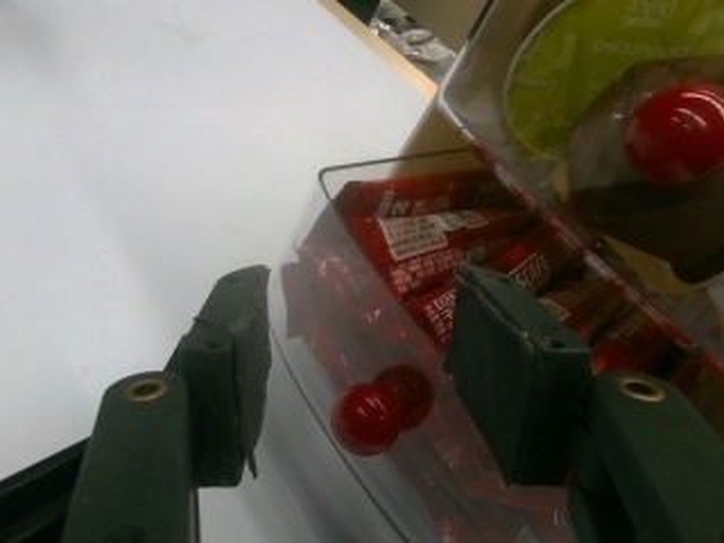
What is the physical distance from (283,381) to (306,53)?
0.300m

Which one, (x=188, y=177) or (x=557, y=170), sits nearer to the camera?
(x=557, y=170)

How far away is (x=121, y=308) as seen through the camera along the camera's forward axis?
0.176 m

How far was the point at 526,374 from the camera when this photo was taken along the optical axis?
0.243ft

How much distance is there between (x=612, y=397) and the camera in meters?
0.068

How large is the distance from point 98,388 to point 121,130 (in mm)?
145

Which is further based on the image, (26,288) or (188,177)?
(188,177)

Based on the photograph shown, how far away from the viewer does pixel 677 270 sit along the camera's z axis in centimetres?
11.7

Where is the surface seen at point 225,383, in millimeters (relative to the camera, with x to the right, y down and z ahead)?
(-20, 16, 70)

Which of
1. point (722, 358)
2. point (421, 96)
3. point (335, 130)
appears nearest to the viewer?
point (722, 358)

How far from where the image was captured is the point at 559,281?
0.171 m

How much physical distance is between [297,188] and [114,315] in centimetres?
12.7

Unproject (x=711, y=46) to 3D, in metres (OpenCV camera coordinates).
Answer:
(0.079, -0.051, 0.119)

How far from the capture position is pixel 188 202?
22.6cm

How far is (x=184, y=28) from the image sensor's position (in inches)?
13.25

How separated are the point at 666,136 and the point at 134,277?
0.571 ft

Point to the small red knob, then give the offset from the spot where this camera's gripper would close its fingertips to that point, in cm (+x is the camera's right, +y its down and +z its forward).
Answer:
[365, 417], offset (0.2, 2.6, -0.3)

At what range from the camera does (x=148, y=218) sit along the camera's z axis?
0.209 m
